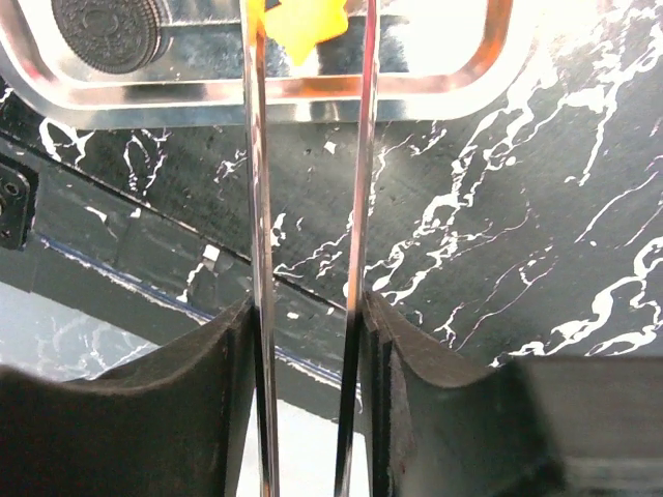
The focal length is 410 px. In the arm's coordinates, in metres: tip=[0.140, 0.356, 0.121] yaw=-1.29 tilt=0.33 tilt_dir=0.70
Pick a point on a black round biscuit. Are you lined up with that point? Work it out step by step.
Black round biscuit: pixel (114, 36)
Where the gripper would land: (339, 182)
Gap right in the image ~ -0.105 m
Gap up in the image ~ 0.075 m
Image right, in the arm's axes = (cos(yaw), sin(yaw)) = (cos(-1.29), sin(-1.29)) = (0.277, -0.961)
Image up, in the arm's axes = (-sin(yaw), cos(yaw)) = (0.961, 0.277)
Move = gap right * image right + gap up * image up = -0.105 * (0.277, -0.961) + 0.075 * (0.961, 0.277) = (0.043, 0.122) m
Target = tip + move = (0.140, 0.356) + (0.043, 0.122) = (0.183, 0.478) m
Distance to move = sqrt(0.043**2 + 0.122**2) = 0.129 m
Lined up (within 0.02 m)? 0.129 >= 0.02, so no
